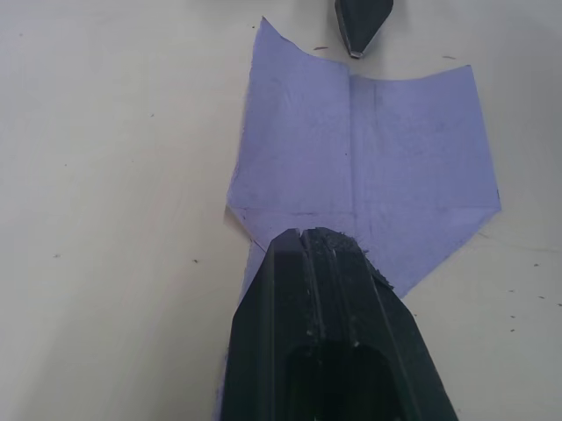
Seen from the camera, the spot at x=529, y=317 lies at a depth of 9.5 cm.
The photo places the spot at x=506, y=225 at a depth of 10.9 cm.
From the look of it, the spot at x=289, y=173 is 11.0 cm from the camera.
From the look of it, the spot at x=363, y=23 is 13.7 cm from the camera.
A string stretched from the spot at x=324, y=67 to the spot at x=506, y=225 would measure 8.5 cm.
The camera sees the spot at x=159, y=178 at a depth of 11.2 cm.
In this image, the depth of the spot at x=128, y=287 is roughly 9.5 cm.
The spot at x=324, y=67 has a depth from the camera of 13.3 cm.
